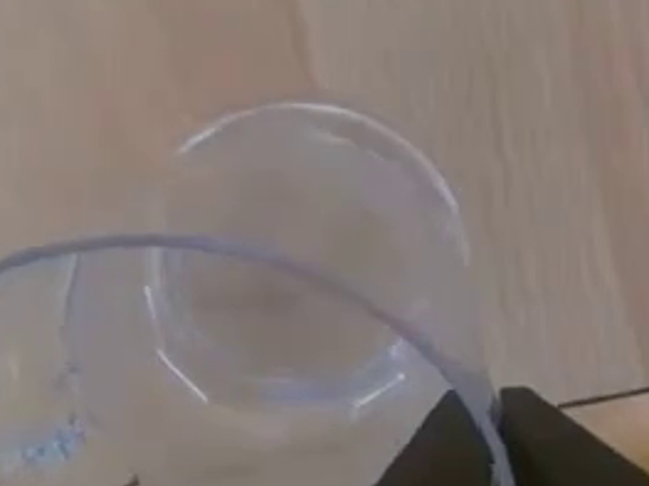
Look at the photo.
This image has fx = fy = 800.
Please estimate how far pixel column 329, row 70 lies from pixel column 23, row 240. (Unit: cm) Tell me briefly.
roughly 9 cm
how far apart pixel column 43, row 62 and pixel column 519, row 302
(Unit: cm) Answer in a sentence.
They're about 14 cm apart.
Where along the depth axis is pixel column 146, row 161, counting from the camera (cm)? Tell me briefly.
Estimated at 21 cm.
